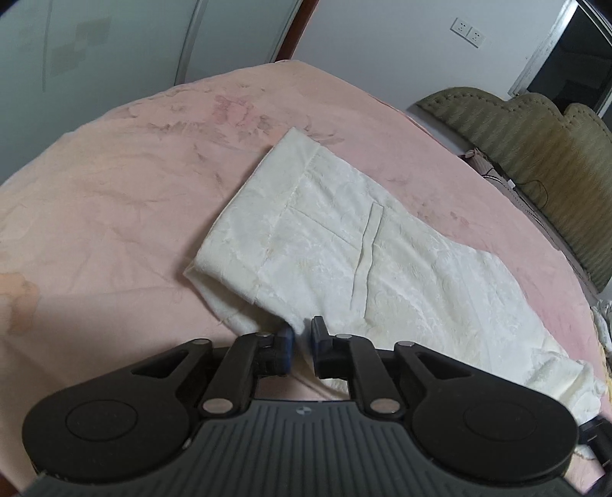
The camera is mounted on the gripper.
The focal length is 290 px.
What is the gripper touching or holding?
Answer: The gripper is holding a piece of white fabric.
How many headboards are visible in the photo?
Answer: There is one headboard visible.
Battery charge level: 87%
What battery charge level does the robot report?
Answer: The robot reports a battery charge level of 87%.
Let me know the depth of the green scalloped headboard at (536, 145).
Answer: around 107.2 cm
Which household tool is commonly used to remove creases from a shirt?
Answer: A clothes iron
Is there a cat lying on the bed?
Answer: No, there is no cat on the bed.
Would you say the spot at (109, 319) is behind the pink bedspread at (115, 191), depth-wise, from the camera's view? Write 1 for yes and 0 for no.
Answer: 0
